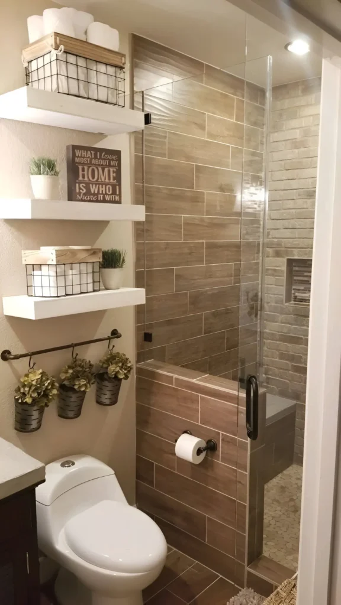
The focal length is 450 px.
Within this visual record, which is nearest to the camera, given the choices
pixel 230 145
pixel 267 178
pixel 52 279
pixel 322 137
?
pixel 322 137

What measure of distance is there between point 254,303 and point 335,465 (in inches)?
48.6

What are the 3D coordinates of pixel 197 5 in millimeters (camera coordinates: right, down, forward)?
(118, -1310, 1996)

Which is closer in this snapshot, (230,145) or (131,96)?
(131,96)

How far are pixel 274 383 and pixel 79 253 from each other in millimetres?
1059

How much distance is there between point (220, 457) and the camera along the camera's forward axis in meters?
2.10

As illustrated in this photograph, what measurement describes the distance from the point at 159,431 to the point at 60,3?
6.79 ft

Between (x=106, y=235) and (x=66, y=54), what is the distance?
830mm

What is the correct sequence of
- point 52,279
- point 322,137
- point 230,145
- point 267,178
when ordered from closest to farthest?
1. point 322,137
2. point 52,279
3. point 267,178
4. point 230,145

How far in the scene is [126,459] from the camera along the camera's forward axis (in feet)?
8.31

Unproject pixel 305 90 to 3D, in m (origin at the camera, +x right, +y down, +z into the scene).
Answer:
(0.73, -1.15, 2.46)

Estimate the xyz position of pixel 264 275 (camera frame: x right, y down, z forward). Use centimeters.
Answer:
(44, -12, 211)

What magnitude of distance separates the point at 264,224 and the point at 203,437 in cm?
105

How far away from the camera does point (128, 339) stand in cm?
246

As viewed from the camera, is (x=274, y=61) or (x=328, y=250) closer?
(x=328, y=250)

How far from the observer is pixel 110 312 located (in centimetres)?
234

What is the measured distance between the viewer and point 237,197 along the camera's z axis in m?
2.89

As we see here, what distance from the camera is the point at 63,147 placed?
205 centimetres

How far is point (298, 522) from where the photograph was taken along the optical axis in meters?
2.00

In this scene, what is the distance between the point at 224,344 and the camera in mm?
2955

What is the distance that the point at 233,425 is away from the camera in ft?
6.70

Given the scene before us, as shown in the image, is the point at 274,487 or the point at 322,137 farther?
the point at 274,487

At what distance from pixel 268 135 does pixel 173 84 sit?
24.7 inches
